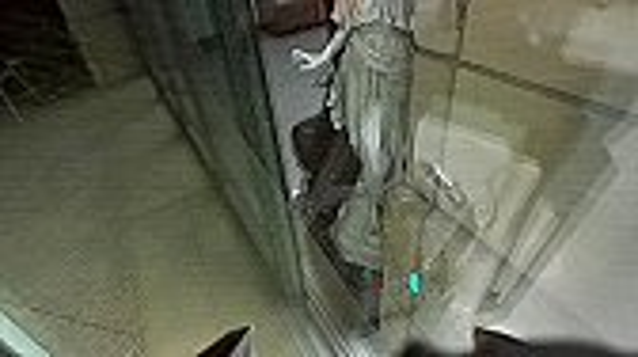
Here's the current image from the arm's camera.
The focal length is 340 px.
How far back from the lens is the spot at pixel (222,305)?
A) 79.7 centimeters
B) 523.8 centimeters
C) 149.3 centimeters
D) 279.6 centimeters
C

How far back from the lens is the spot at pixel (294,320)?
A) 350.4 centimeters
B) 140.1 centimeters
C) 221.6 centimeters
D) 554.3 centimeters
B

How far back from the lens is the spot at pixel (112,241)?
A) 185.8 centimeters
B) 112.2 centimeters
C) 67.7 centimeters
A

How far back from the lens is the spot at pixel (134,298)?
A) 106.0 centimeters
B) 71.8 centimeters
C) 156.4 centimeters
C

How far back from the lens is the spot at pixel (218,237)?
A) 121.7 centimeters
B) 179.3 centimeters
B

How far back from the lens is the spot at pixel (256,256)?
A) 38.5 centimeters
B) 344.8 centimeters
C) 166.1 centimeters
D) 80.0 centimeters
C

